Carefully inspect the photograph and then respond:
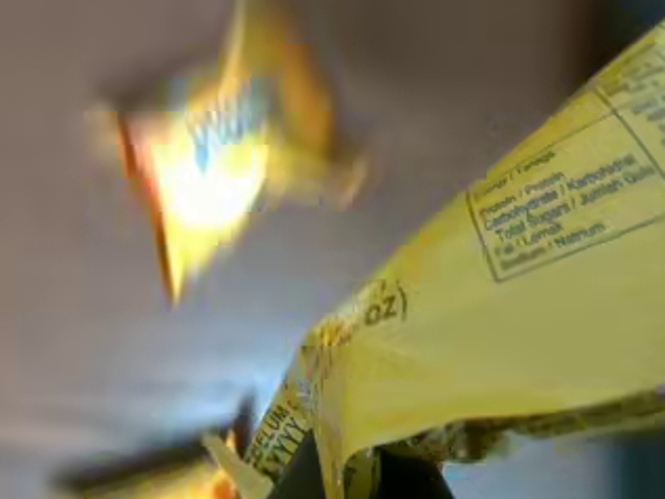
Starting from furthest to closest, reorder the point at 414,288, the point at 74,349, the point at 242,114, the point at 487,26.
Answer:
1. the point at 74,349
2. the point at 487,26
3. the point at 242,114
4. the point at 414,288

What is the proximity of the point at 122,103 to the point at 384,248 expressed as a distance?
0.10 metres

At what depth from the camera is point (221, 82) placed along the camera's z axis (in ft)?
0.62

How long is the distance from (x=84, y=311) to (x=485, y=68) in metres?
0.16

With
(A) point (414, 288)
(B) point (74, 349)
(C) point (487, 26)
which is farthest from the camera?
(B) point (74, 349)

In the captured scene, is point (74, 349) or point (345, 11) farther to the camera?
point (74, 349)

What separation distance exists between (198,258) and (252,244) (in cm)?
2.6

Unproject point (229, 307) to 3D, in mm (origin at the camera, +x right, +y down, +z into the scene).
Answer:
(-35, 19, 235)

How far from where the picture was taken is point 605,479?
237 millimetres

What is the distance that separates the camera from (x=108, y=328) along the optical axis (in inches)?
9.40

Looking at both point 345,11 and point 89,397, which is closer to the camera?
point 345,11

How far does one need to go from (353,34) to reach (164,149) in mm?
74

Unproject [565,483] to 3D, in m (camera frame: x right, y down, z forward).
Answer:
(0.082, 0.082, 0.238)

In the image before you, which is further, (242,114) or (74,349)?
(74,349)

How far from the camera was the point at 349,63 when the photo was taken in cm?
22.1

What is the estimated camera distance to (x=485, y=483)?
0.24 metres

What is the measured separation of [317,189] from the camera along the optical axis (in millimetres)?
227

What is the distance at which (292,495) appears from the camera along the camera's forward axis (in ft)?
0.24

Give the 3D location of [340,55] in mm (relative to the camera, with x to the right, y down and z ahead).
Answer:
(3, -63, 220)

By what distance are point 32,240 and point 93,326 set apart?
36 mm

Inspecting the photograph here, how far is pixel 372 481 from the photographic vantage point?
0.08 metres

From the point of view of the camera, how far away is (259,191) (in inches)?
7.70

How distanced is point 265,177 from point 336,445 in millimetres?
123
